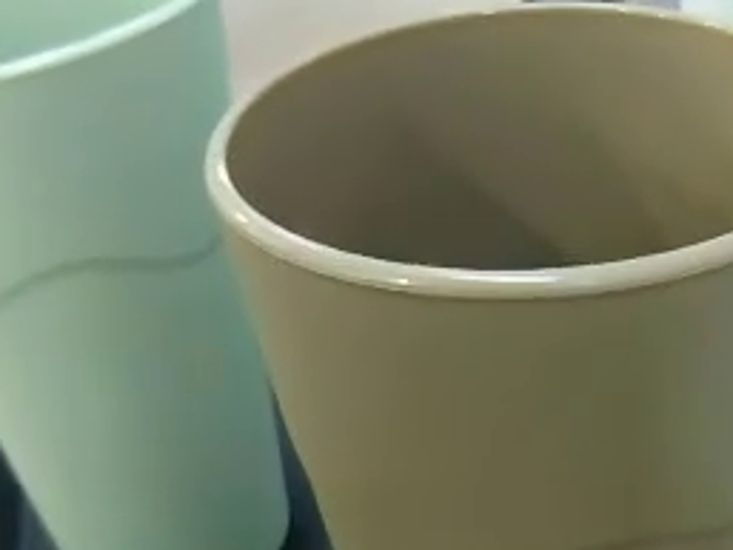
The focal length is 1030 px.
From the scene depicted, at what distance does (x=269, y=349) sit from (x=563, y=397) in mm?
41

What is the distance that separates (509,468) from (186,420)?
0.131 metres

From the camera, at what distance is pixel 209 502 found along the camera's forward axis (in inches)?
9.81

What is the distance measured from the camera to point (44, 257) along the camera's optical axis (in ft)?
0.644

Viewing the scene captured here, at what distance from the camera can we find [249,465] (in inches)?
10.11

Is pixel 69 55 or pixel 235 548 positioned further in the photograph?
pixel 235 548

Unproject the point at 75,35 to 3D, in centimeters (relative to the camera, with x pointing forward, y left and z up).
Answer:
(25.2, 7.4, 6.0)

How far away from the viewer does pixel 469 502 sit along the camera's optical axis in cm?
12.0

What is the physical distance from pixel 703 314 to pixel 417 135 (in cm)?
7.4

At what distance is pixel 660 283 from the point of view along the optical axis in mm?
100

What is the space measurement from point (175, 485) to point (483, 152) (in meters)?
0.117

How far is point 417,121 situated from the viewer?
0.545ft

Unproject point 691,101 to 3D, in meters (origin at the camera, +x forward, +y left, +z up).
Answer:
(0.156, -0.051, 0.027)

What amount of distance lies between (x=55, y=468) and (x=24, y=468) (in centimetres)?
1.4

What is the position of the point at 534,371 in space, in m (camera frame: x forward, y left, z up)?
(0.106, -0.017, -0.010)

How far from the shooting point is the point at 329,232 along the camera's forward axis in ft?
0.536

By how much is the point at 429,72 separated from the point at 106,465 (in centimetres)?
12.3

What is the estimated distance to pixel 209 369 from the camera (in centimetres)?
23.2

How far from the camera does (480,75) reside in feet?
0.543
